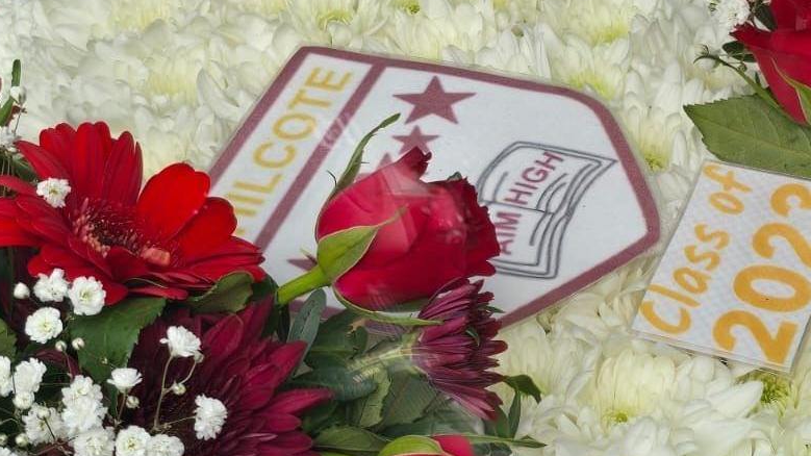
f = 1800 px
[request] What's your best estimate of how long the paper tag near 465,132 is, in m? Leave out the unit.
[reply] 0.136
